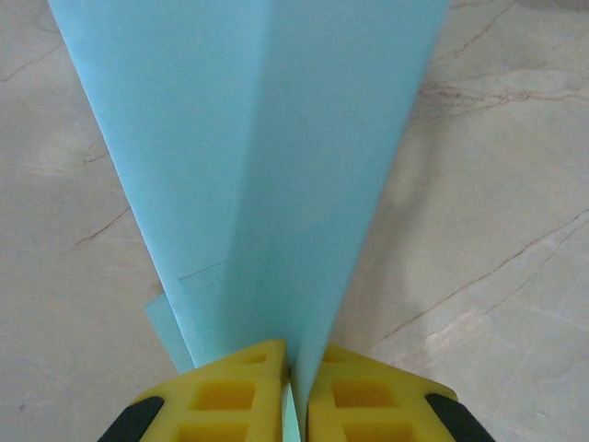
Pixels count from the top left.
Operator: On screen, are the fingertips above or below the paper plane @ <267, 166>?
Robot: below
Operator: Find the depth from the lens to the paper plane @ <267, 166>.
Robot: 9.9 centimetres
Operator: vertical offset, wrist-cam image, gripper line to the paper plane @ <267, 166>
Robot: up by 4.2 centimetres
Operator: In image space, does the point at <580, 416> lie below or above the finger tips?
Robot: below
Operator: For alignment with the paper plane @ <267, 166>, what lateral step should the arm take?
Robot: left by 0.7 centimetres
